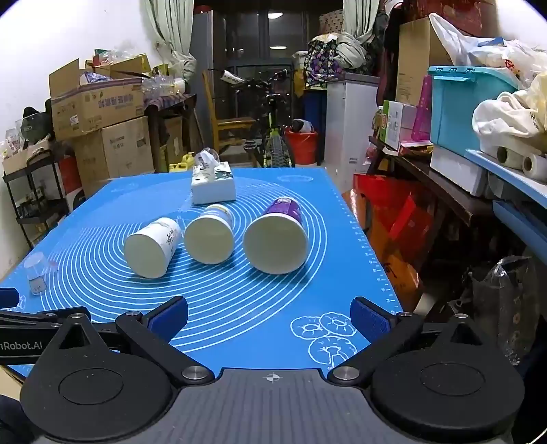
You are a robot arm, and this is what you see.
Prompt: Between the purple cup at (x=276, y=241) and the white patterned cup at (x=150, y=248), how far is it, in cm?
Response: 15.6 cm

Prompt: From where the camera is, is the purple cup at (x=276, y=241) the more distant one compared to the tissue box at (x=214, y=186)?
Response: no

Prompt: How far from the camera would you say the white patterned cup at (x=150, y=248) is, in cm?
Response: 29.5 cm

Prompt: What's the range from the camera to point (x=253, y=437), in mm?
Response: 38 mm

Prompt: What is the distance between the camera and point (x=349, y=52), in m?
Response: 1.463 m

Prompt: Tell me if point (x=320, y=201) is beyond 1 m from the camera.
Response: no

